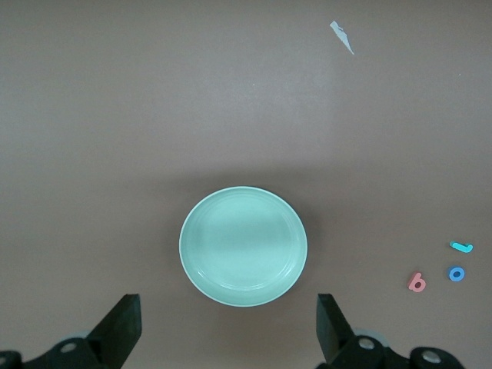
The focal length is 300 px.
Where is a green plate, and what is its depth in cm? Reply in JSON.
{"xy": [243, 241], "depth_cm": 48.0}
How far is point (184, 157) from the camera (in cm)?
46.1
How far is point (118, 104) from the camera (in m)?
0.446
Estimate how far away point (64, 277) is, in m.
0.502
